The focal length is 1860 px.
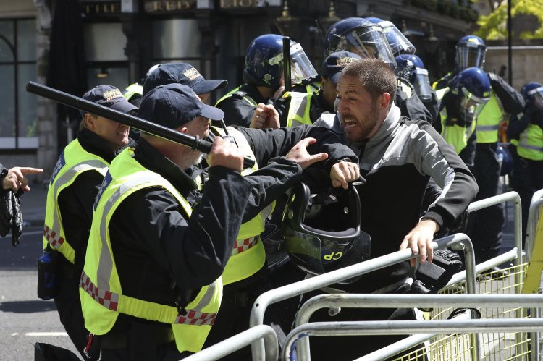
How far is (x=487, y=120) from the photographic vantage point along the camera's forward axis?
2004cm

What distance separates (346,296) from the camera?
5.88 meters

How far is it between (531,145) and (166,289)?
16.8 m

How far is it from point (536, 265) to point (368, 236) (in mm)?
1872

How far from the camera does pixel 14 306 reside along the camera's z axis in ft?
54.8

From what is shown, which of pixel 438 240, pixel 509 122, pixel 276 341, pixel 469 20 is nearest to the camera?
pixel 276 341

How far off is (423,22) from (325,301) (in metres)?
43.0

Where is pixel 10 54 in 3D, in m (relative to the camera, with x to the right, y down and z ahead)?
(-6.40, -3.09, 45.49)

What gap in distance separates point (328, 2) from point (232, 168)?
33.2 meters

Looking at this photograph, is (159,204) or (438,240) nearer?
(159,204)

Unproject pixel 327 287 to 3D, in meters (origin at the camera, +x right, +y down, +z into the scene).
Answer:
(0.23, 0.44, 7.67)

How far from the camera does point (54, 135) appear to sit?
142 feet

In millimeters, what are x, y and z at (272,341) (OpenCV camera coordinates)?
(3, 466, 5356)

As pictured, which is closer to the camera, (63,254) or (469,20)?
(63,254)

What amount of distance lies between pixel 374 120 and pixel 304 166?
0.83 meters

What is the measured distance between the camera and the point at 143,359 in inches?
254

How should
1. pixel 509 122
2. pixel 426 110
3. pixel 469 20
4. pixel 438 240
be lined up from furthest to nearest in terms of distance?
pixel 469 20 → pixel 509 122 → pixel 426 110 → pixel 438 240

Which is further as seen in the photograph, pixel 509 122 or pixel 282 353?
pixel 509 122

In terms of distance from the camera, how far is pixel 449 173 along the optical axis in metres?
7.78

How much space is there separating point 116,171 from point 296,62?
19.3 ft

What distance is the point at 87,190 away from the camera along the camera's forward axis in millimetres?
8316

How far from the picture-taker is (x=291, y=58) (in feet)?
39.9

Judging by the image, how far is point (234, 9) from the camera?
4037 centimetres
